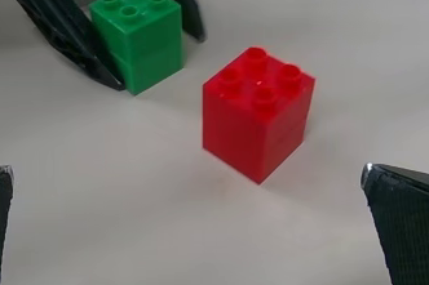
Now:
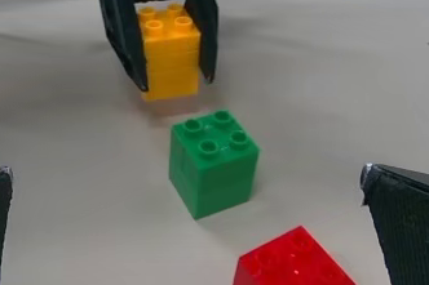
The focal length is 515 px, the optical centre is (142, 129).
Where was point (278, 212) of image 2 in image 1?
[220, 58]
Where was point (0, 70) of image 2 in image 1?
out of view
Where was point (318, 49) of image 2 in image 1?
out of view
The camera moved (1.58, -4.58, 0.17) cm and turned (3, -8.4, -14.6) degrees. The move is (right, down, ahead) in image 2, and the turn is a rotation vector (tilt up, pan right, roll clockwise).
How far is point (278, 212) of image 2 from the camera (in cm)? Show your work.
In image 1: (220, 58)
Lens distortion: small
With the camera's turn undone = (220, 58) rotated by (-3, 8.4, 14.6) degrees = (311, 115)
Shift in y = 115 - 212 = -97 px
Pixels from centre = 115 - 129 = -14 px
Depth = (focal length * move down - pixels from centre * move ahead) / shift = (515 * (-4.58) - (-14) * 0.17) / (-97) = (-2358.7 - (-2.38)) / (-97) = -2356.32 / (-97) = 24.3 cm
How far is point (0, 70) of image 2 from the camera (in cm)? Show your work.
In image 1: out of view, so can't triangulate
Depth ~ 32.0 cm
